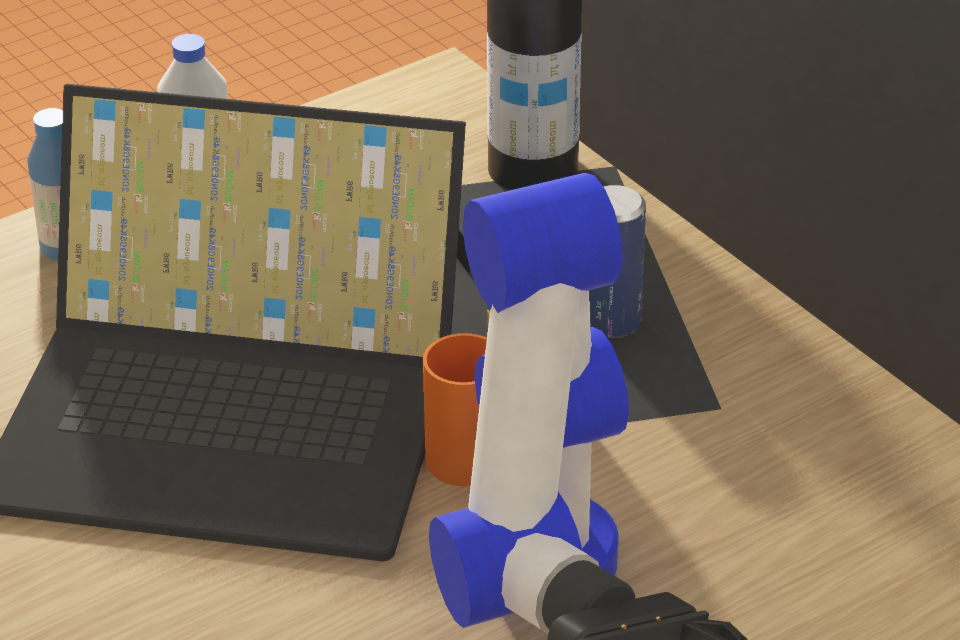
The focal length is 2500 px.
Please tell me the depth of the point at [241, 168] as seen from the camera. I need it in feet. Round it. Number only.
7

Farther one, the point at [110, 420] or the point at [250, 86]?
point at [250, 86]

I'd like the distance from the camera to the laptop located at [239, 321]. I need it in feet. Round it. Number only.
7

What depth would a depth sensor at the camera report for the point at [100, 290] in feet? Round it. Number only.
7

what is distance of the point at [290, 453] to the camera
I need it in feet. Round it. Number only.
7

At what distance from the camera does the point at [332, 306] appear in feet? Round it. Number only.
7

